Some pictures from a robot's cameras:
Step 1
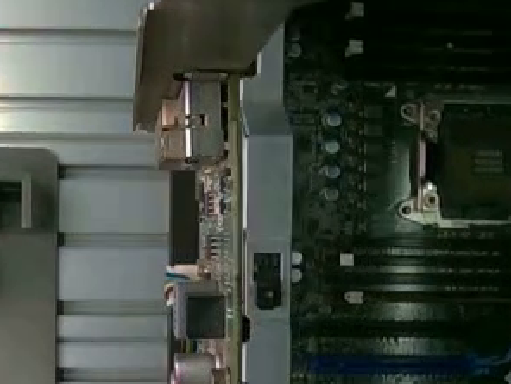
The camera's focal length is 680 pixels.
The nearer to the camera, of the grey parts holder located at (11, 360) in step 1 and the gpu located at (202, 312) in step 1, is the gpu.
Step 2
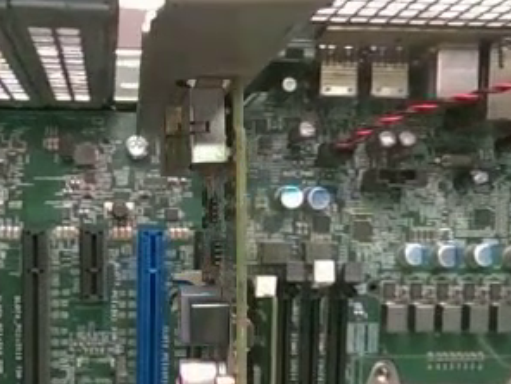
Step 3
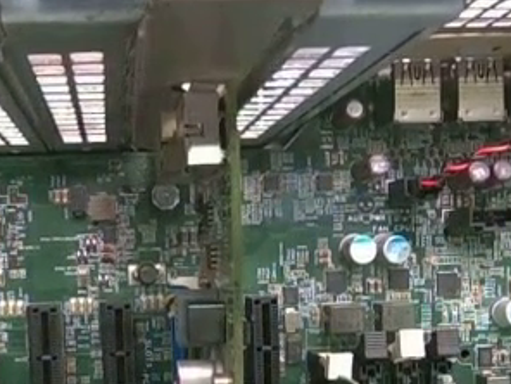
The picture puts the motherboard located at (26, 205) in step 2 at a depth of 24 cm.
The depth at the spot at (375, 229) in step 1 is 40 cm.
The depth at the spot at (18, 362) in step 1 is 37 cm.
